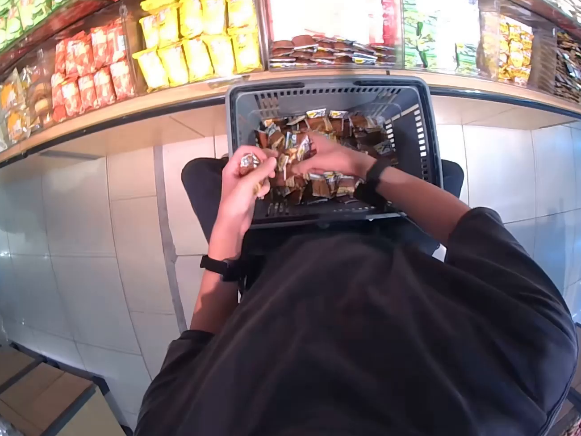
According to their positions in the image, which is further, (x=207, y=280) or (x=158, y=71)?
(x=158, y=71)

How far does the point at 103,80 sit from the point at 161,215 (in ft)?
2.508

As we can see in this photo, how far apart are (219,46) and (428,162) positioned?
54.9 cm

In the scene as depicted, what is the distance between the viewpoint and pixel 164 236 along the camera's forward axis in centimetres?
116.6

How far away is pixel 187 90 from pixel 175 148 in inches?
24.00

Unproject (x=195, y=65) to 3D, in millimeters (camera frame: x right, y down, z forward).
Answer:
(-204, -329, 502)

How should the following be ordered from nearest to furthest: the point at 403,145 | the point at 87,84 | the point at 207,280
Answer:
the point at 207,280, the point at 87,84, the point at 403,145

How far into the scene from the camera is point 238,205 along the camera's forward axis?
0.419 m

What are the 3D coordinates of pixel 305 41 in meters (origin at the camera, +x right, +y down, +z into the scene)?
(0.036, -0.399, 0.529)

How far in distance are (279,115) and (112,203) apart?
38.28 inches

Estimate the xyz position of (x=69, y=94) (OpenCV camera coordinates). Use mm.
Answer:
(-566, -312, 478)

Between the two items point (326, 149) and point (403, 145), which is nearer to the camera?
point (326, 149)

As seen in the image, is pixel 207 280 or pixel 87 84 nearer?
pixel 207 280

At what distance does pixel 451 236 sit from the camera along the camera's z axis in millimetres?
363

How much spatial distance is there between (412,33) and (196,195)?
0.677 metres

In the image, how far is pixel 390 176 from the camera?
450 millimetres

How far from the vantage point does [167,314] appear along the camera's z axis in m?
1.198

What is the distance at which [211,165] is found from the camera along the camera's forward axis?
2.046 feet

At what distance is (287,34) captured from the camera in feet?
1.815

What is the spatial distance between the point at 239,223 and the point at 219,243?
1.81 inches

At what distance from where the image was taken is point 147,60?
473 mm

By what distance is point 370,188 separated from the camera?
0.498 metres

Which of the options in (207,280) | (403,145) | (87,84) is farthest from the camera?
(403,145)
